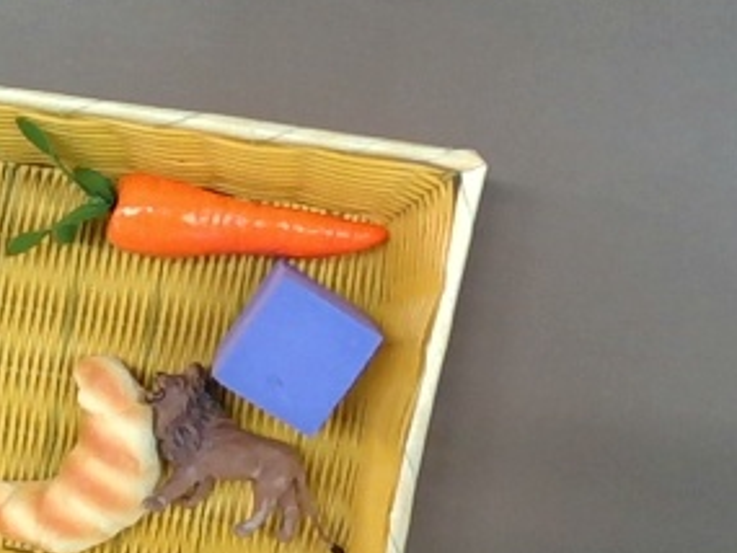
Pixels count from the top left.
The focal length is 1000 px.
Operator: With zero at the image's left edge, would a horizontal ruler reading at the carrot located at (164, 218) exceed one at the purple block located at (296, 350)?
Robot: no
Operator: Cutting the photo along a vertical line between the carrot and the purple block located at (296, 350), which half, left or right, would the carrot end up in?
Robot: left
